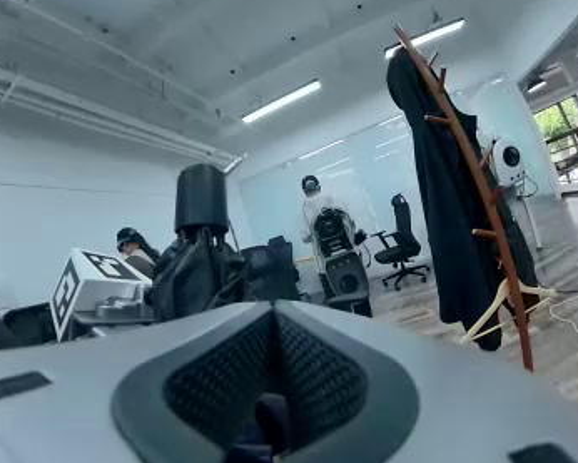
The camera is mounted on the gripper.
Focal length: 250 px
is the point at (206, 144) more distant from the lens than the point at (104, 59) Answer: yes
Can you estimate how far the point at (92, 27) is from the point at (206, 144) in m? Answer: approx. 2.38 m
Does the camera see the point at (246, 102) at a greater distance than the point at (92, 27)? Answer: yes
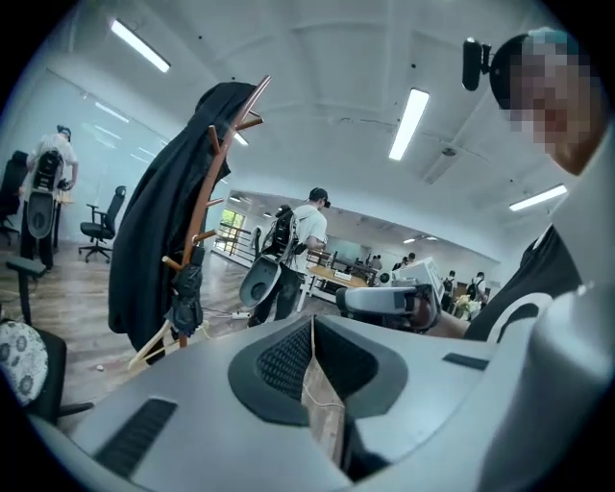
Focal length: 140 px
is the point at (219, 161) more distant from the lens than the point at (325, 286) Answer: no
Can you estimate how far the point at (219, 161) is from the point at (310, 182) in m? Answer: approx. 3.39 m
Does the camera see the point at (345, 210) at a greater distance than the point at (373, 307)? Answer: yes
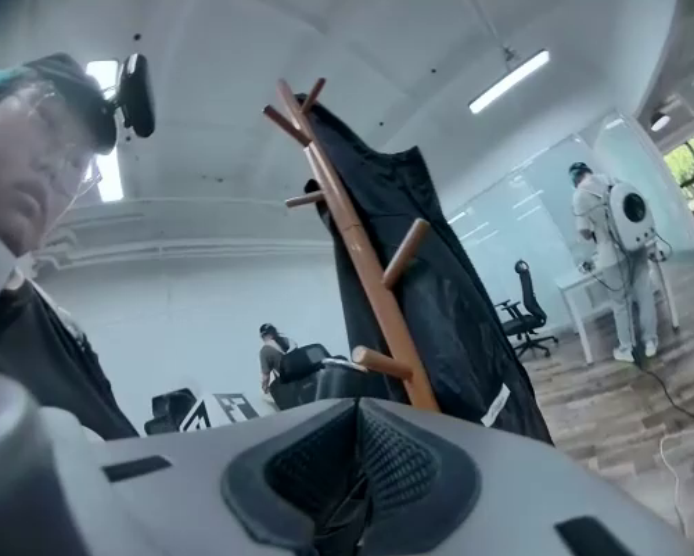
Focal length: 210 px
is the point at (198, 343) more distant from the lens than the point at (268, 221) Answer: no
Can you estimate how far the point at (198, 343) is from the point at (376, 247) in m? Answer: approx. 2.87 m
Does the camera see the point at (376, 247) at a greater distance than the point at (500, 251)? Answer: no
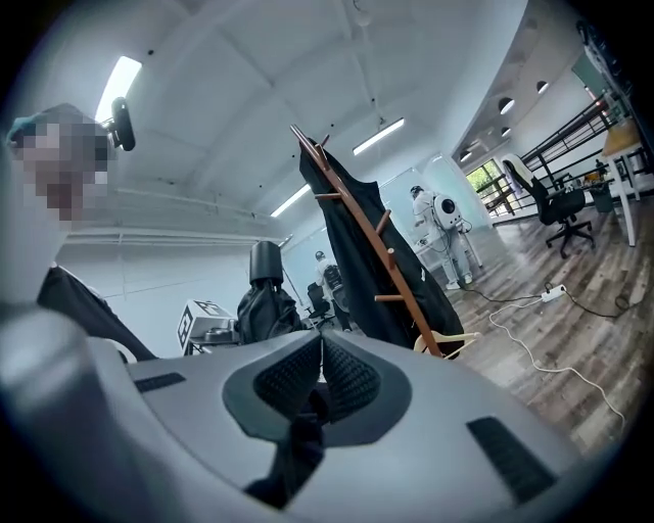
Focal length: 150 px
is the point at (241, 220) more distant from the lens than the point at (448, 311) Answer: yes
Can you estimate how far the point at (417, 200) is from the point at (448, 311) in m? Answer: approx. 1.92 m
Does the camera see the point at (240, 214) at a greater distance than the point at (201, 254)? Answer: yes
